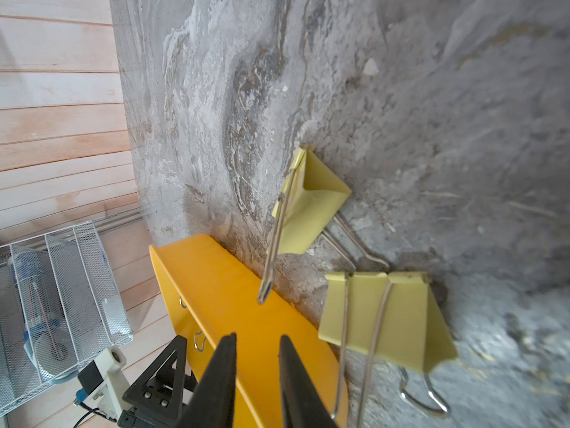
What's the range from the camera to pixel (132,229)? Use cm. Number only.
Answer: 77.3
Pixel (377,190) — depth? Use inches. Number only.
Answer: 4.2
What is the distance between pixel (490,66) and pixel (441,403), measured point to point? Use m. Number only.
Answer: 0.127
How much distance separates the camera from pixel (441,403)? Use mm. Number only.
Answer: 118
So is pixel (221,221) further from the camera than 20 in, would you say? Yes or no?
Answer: no
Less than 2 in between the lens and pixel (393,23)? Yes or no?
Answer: no
